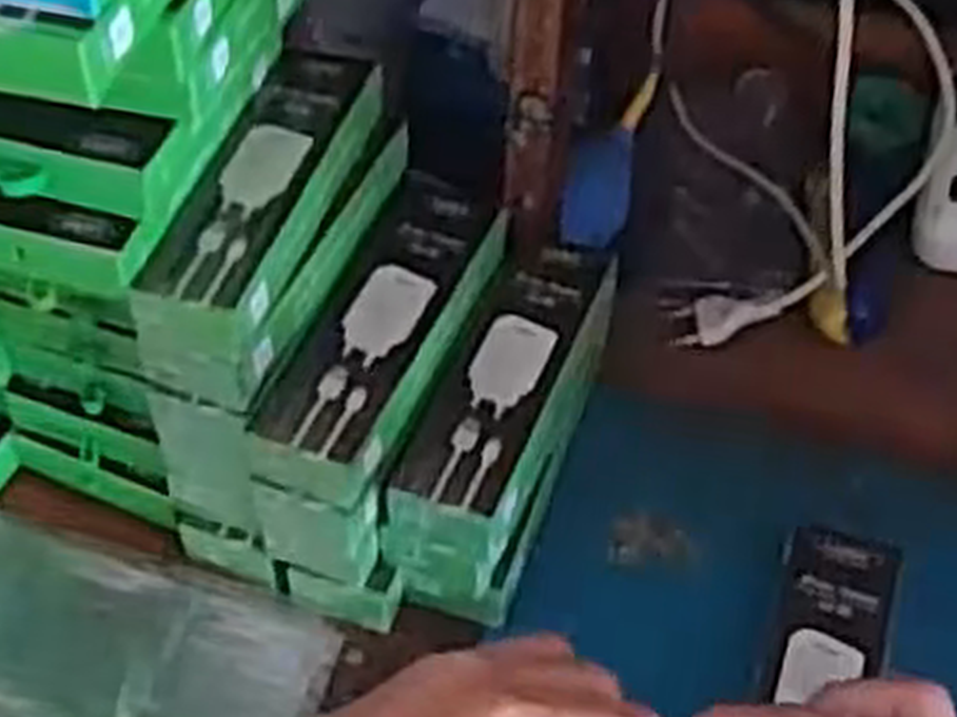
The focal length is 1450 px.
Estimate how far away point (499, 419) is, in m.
0.612
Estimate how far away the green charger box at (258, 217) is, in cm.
60.0
